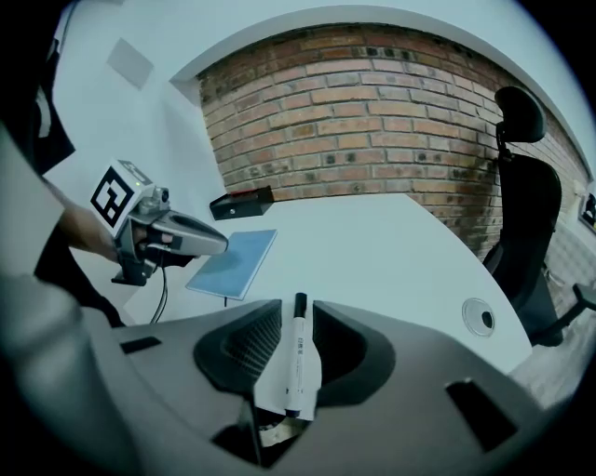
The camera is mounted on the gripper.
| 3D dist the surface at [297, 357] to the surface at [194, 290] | 23.9 centimetres. |
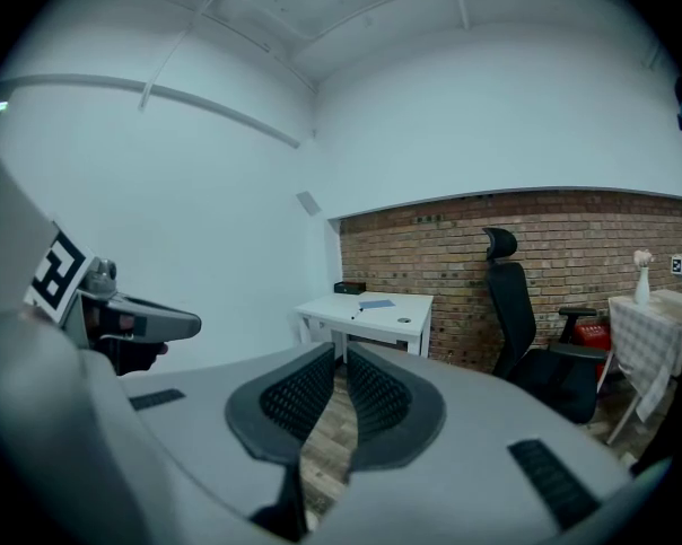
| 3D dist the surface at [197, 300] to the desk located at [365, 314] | 95.0 centimetres. |
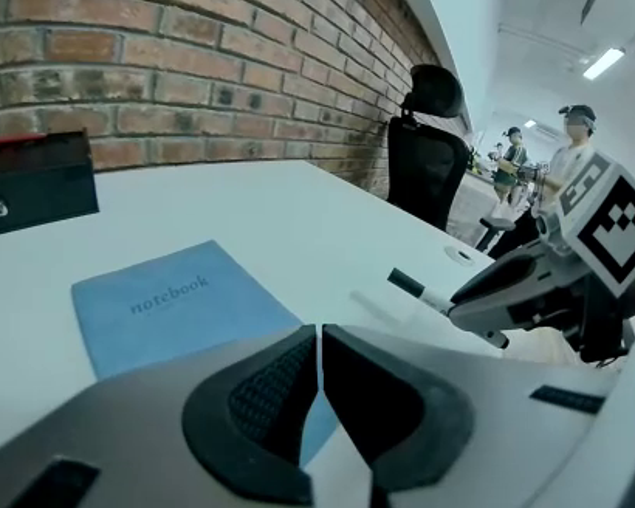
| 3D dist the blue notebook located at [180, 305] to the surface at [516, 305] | 26.7 centimetres. |
